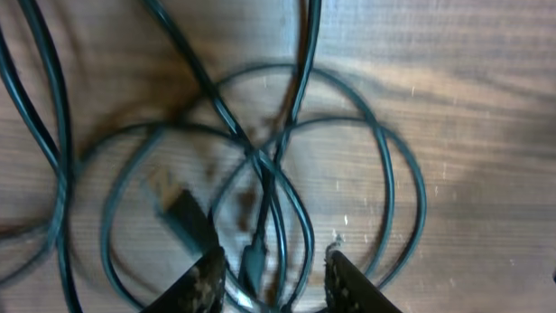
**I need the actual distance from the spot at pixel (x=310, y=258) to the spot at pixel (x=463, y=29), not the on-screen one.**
13.6 centimeters

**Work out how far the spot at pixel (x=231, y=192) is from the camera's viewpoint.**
14.6 centimeters

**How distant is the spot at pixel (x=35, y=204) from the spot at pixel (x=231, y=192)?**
9.0 centimeters

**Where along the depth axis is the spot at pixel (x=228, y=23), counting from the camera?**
11.8 centimeters

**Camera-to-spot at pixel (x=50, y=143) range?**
12.6 centimeters

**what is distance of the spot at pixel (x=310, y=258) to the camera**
16.5 centimeters

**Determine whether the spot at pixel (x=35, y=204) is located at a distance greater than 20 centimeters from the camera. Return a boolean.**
False

